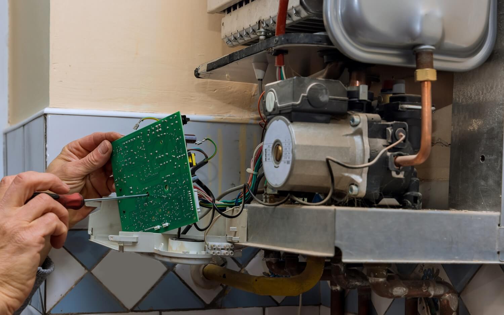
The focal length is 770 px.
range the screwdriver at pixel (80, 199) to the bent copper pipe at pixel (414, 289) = 19 inches.
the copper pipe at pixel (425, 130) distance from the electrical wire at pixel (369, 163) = 3 inches.
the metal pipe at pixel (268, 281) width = 1 inch.
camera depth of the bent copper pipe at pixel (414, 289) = 42 inches.
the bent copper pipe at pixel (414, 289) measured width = 1 inch.
